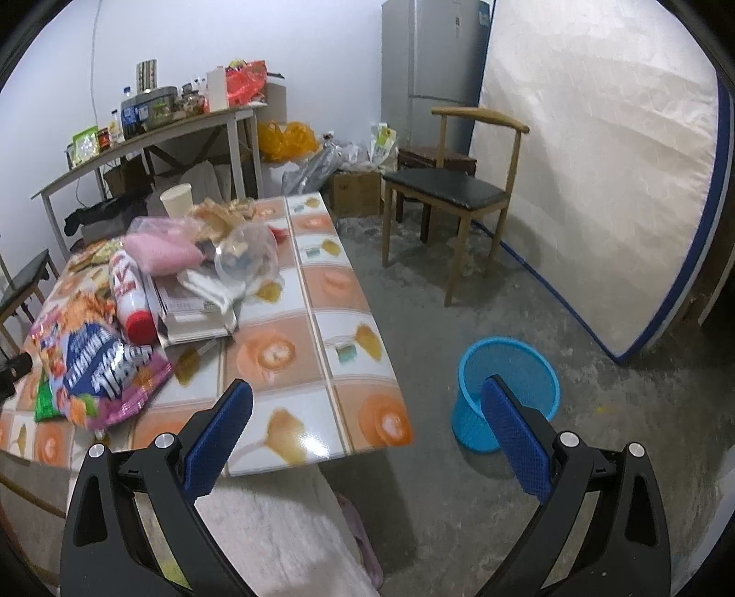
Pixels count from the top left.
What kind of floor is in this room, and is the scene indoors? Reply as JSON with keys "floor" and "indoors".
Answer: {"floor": "bare grey concrete", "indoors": true}
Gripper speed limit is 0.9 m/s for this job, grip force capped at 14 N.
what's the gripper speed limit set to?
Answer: 0.9 m/s
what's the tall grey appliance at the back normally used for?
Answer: keeping food cold
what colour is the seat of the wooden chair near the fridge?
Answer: The chair's seat is black.
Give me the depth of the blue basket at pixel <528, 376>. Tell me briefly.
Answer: Depth: 61.8 centimetres.
